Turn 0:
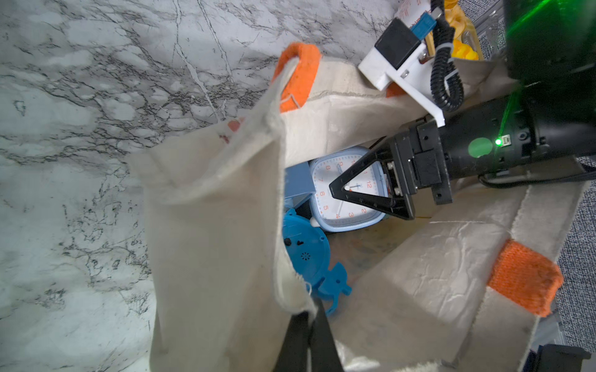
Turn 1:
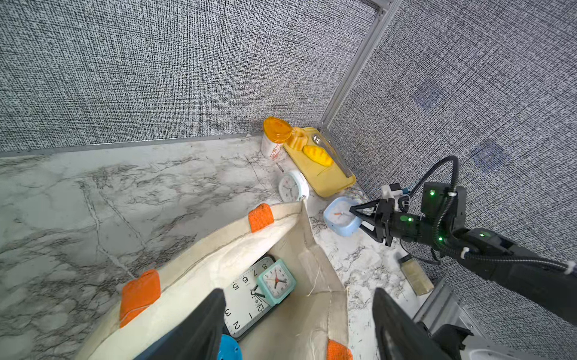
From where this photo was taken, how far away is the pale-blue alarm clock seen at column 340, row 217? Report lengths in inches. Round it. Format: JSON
{"value_in": 21}
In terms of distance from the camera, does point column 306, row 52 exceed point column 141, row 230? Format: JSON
{"value": true}
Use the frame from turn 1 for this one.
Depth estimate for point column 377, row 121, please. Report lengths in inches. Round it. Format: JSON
{"value_in": 29}
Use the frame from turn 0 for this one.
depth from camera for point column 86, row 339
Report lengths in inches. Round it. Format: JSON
{"value_in": 8}
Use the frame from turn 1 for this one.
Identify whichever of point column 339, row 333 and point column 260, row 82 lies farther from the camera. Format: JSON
{"value": "point column 260, row 82"}
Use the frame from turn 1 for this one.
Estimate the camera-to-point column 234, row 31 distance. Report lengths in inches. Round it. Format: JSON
{"value_in": 19}
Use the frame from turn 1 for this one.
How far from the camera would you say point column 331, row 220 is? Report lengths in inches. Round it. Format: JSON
{"value_in": 21}
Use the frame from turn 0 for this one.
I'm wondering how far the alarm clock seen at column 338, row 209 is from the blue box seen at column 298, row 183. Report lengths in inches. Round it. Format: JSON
{"value_in": 3}
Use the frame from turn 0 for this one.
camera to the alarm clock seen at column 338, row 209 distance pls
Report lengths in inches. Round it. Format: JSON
{"value_in": 10}
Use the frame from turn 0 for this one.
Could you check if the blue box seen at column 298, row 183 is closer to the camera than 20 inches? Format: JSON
{"value": true}
